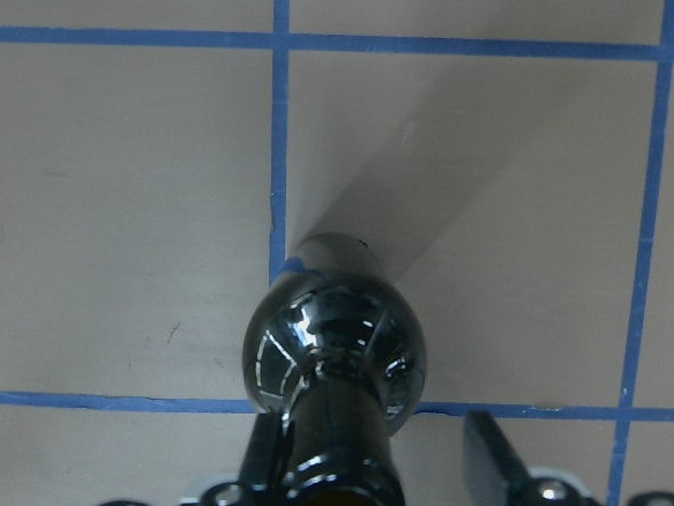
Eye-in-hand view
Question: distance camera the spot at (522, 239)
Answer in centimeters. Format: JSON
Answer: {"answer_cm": 35.3}

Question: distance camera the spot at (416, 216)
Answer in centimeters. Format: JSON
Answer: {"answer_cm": 35.0}

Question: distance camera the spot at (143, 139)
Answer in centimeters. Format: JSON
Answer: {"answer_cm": 34.0}

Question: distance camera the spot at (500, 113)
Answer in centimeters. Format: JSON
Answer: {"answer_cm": 33.9}

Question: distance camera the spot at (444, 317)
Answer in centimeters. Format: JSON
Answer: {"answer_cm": 36.1}

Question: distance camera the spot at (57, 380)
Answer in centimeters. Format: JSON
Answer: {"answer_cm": 36.7}

